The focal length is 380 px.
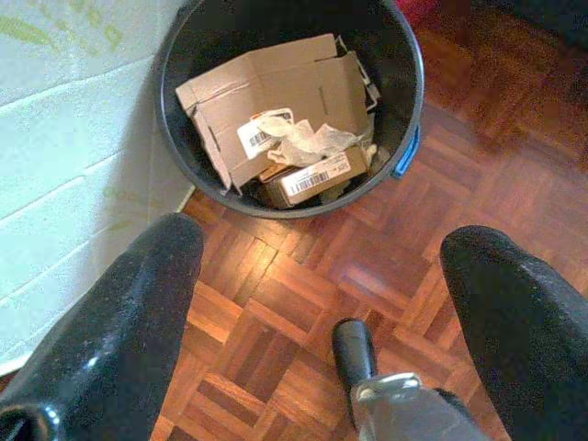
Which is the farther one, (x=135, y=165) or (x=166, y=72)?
(x=135, y=165)

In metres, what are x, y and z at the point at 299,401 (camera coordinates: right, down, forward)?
(0.005, 0.311, 0.640)

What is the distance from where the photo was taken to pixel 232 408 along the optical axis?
0.649 metres

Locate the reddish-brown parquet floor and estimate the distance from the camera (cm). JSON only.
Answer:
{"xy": [303, 276], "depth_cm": 66.5}

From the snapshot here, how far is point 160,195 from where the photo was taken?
0.561 m

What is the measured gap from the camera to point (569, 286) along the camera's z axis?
0.223 feet

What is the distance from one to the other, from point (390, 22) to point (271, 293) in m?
0.460

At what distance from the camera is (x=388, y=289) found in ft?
2.138

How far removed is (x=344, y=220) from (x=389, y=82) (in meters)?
0.278

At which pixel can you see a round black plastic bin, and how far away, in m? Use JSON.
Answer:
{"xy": [409, 83], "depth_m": 0.406}

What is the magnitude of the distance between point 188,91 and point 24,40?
17.6 centimetres

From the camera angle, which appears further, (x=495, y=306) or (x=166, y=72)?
(x=166, y=72)

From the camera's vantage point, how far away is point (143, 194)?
52.4cm

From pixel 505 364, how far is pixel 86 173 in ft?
1.480

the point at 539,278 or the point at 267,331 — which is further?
the point at 267,331

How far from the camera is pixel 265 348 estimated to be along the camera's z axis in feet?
2.150

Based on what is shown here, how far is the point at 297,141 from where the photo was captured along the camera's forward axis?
0.517 metres

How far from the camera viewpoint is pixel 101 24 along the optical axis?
0.338m

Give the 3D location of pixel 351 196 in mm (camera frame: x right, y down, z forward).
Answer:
(57, -28, 393)

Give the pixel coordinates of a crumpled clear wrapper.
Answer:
(303, 142)
